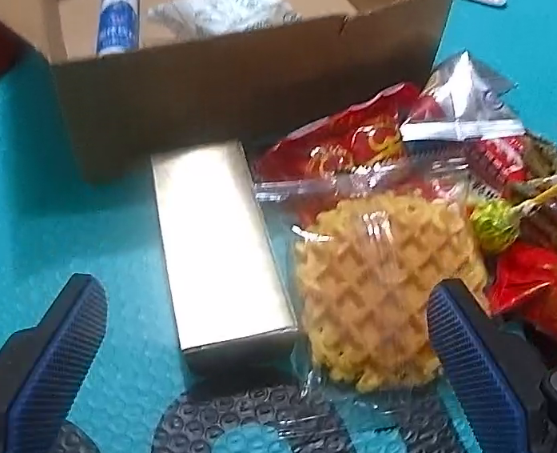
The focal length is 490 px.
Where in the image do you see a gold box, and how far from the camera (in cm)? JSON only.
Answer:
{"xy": [220, 254], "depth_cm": 19.6}

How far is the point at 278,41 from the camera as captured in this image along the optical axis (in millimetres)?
221

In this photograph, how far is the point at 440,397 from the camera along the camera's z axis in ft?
0.663

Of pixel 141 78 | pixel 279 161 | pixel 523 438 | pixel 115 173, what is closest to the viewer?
pixel 523 438

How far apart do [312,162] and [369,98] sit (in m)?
0.088

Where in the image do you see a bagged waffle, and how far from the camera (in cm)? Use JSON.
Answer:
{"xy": [375, 294], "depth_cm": 19.6}

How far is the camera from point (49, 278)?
225 millimetres

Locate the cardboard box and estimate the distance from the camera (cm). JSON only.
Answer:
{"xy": [264, 78], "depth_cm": 24.0}

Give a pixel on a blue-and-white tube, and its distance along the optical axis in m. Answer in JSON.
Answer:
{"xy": [118, 1], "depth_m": 0.306}

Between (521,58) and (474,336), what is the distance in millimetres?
341

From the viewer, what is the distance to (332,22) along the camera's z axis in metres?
0.224

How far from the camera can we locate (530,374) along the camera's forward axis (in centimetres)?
8.2

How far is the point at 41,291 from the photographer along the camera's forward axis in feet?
0.722

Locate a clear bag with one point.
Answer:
[224, 7]

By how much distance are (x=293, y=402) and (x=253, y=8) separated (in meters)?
0.229

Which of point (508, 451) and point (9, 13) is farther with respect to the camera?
point (9, 13)

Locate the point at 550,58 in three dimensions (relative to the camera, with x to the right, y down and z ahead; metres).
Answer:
(0.235, -0.134, 0.354)

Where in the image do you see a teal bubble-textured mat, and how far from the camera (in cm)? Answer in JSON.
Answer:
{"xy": [7, 167], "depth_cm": 26.2}

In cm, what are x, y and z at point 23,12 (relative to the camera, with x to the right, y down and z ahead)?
(-11.8, -9.5, 18.8)

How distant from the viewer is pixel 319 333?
0.196 m

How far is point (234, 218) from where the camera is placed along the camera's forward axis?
206mm

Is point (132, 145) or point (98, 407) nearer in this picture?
point (98, 407)

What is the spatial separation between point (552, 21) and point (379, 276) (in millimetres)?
356
